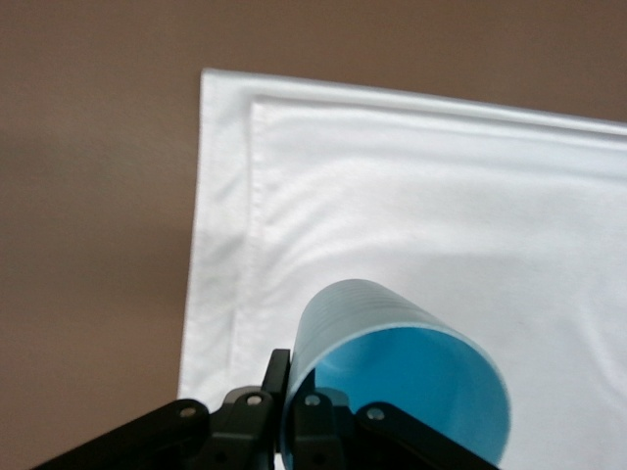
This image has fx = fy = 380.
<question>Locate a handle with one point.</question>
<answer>not visible</answer>
<question>Point to the blue cup, then give the depth in metres.</question>
<answer>(x=402, y=382), 0.197 m</answer>
